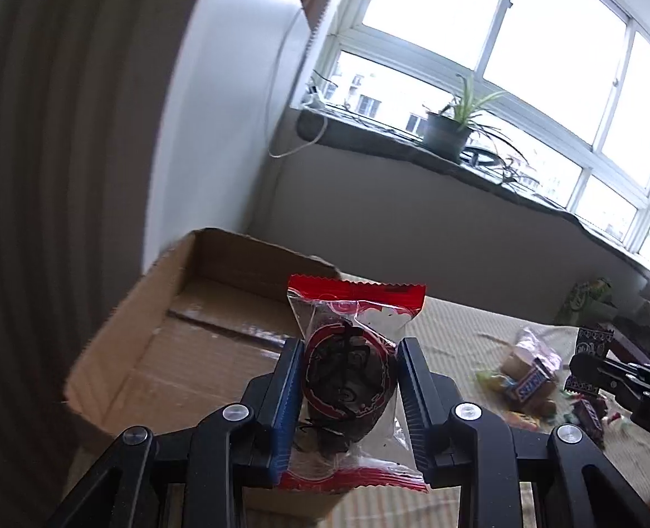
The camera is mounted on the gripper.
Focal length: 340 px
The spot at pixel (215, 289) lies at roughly 361 millimeters from the camera.
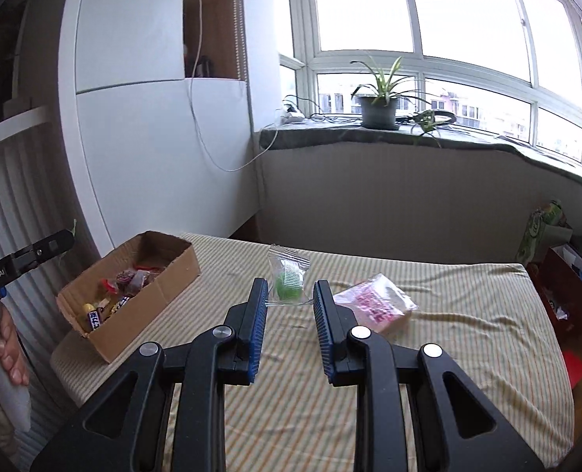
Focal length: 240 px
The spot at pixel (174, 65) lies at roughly 435 millimeters from the camera.
